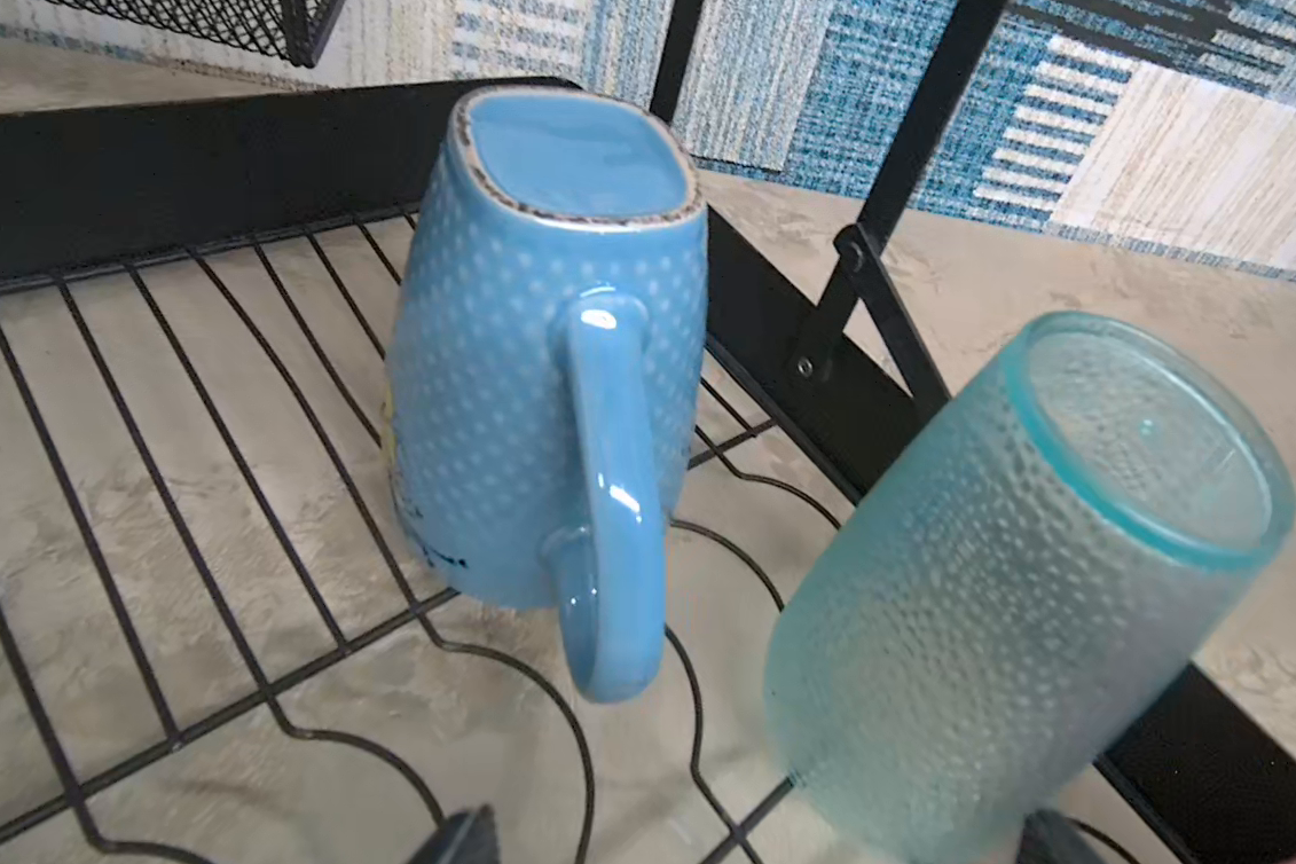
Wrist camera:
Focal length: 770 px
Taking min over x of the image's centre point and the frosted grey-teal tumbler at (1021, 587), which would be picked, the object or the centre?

the centre

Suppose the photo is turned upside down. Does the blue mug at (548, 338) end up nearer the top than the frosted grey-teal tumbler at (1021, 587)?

no

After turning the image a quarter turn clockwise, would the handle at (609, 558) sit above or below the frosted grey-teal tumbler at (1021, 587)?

above

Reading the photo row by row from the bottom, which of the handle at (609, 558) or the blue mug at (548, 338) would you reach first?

the handle

